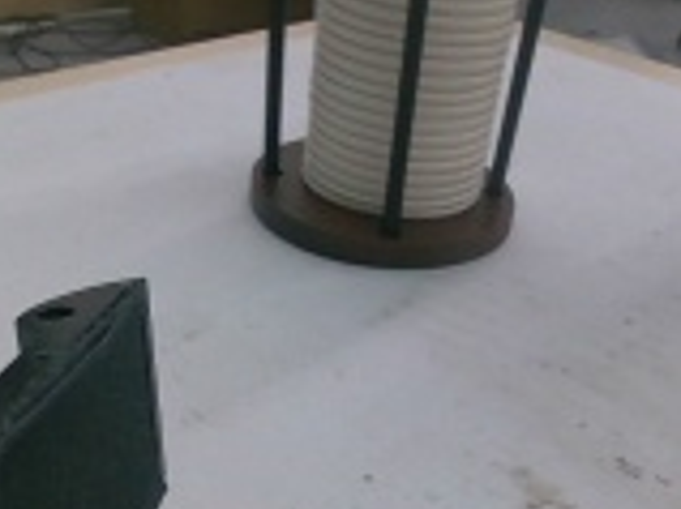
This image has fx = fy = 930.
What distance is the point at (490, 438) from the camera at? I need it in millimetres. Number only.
256
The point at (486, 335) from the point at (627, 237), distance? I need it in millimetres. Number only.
113
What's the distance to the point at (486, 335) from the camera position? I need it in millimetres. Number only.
305
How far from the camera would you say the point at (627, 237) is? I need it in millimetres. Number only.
384
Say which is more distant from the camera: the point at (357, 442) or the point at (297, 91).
point at (297, 91)
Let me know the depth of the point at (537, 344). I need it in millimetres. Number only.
304
